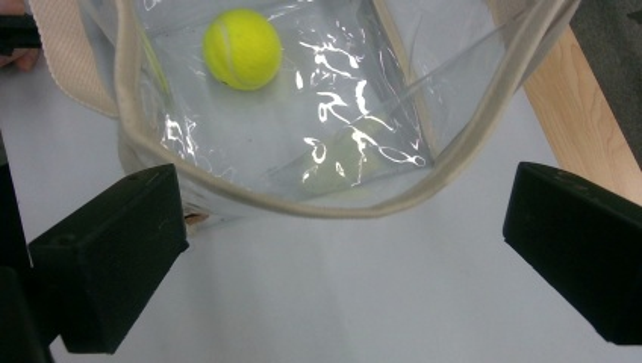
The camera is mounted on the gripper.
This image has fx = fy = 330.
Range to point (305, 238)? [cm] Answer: Approx. 30.5 cm
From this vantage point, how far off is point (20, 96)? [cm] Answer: Approx. 31.3 cm
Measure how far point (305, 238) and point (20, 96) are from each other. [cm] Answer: Approx. 30.5 cm
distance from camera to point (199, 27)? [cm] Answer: Approx. 33.0 cm
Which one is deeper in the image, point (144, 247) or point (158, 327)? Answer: Point (158, 327)
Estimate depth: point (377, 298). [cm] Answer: Approx. 30.0 cm
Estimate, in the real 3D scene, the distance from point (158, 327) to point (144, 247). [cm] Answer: Approx. 26.5 cm
